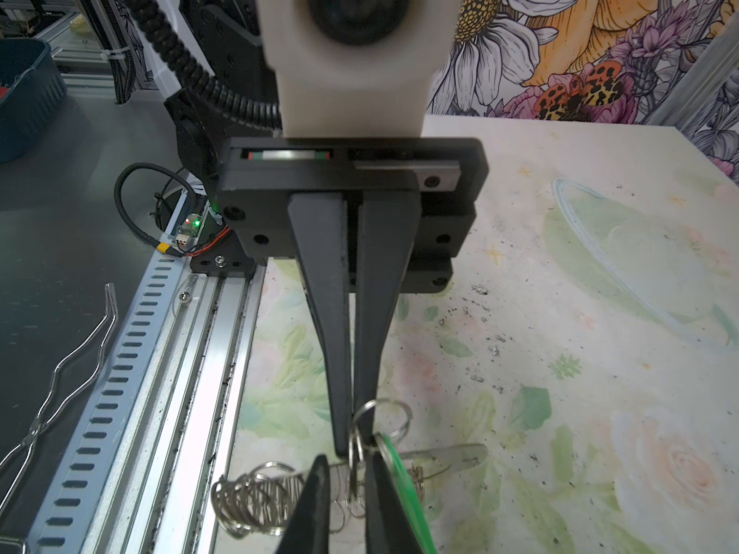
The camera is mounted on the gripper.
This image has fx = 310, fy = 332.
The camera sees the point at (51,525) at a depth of 19.9 cm.
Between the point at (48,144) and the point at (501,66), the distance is 75.2 cm.
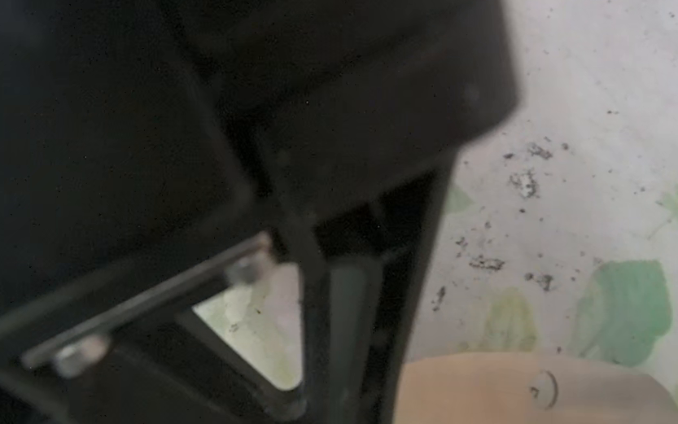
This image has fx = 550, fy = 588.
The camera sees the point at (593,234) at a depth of 22.2 cm.
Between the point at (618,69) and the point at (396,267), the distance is 23.3 cm.
